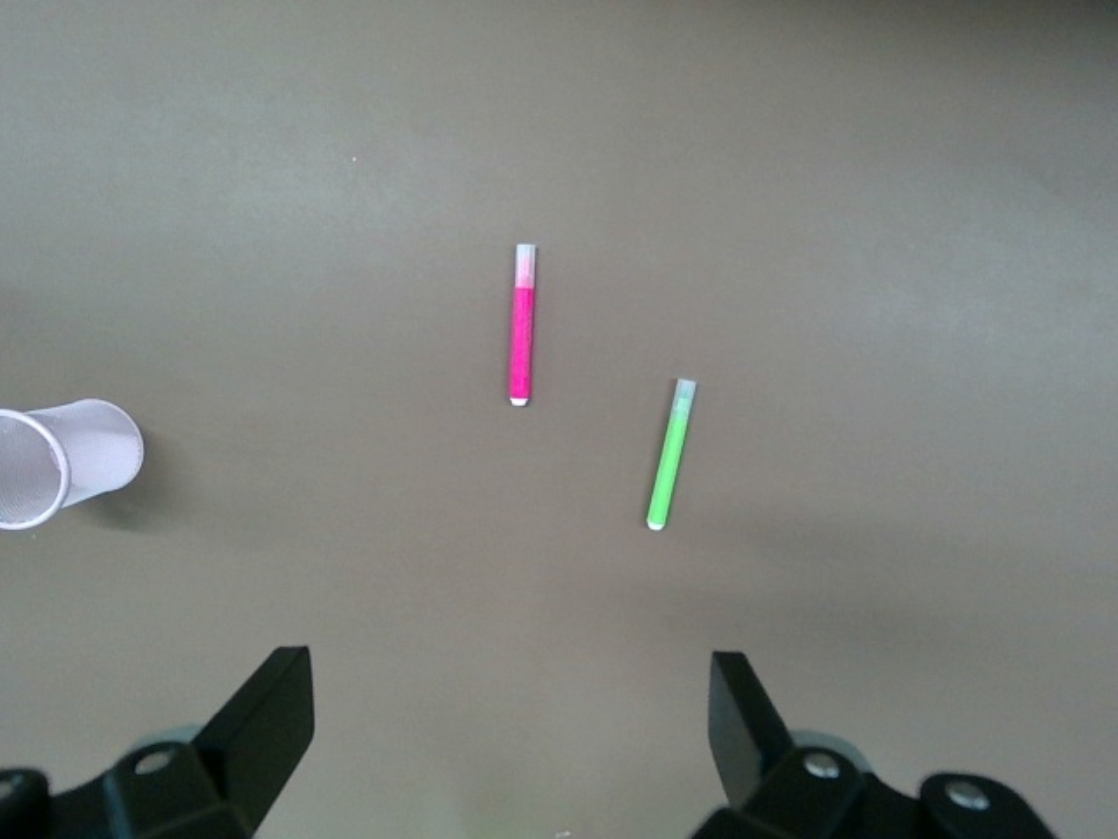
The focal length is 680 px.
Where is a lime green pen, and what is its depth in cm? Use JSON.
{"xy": [685, 388], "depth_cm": 56.9}
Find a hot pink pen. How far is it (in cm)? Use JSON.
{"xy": [526, 252], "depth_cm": 55.1}
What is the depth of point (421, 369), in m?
0.576
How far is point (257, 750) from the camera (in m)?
0.122
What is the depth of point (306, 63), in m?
0.539
